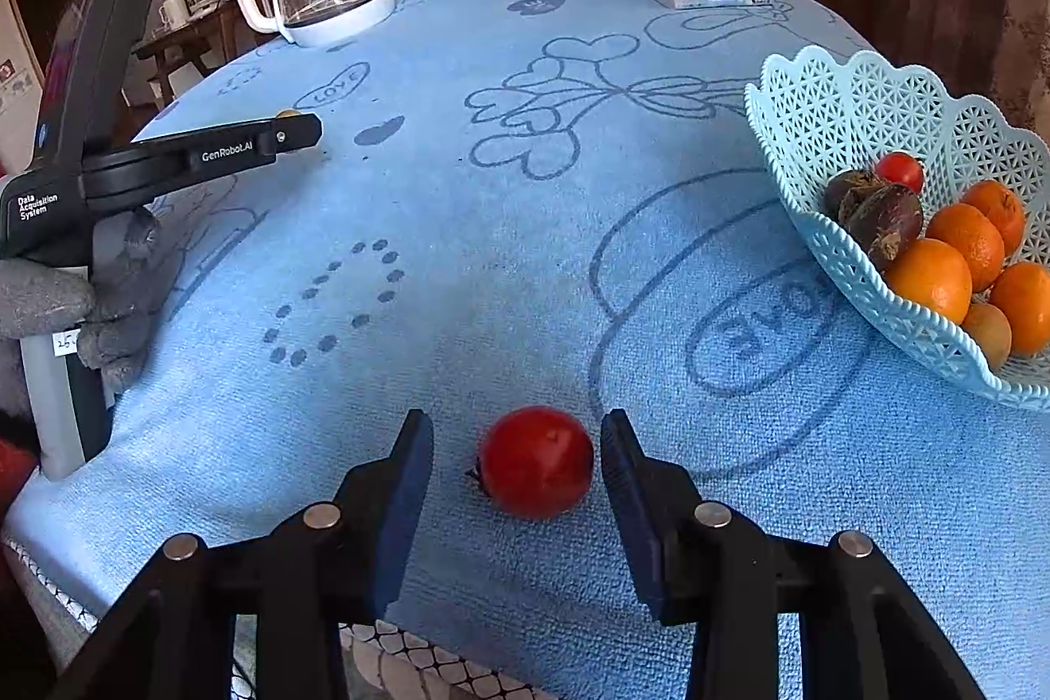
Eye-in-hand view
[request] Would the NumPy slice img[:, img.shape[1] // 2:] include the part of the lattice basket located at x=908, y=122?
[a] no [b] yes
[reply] b
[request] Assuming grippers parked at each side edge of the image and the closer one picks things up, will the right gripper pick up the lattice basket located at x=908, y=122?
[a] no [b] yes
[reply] b
